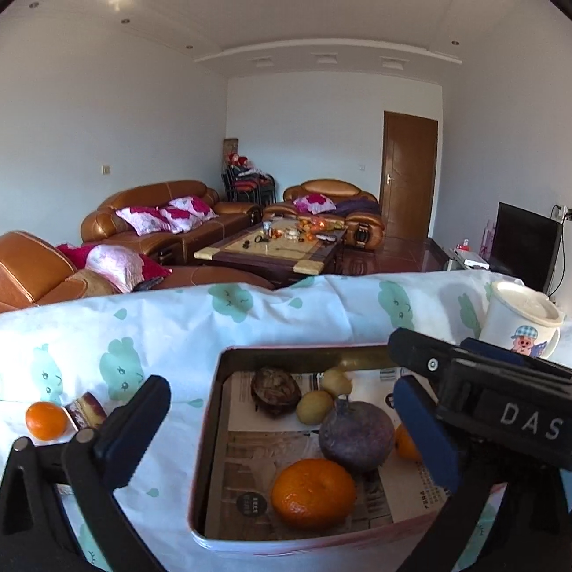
Q1. If someone blew on the white cloth located at (99, 346) from the side facing the middle of the photo, which way would it drift in the image, right or left?
(A) left
(B) right
A1. A

Q2. If a spotlight crossed the photo starting at the right edge, would it light the white cloth located at (99, 346) before or after lighting the centre?
(A) before
(B) after
A2. B

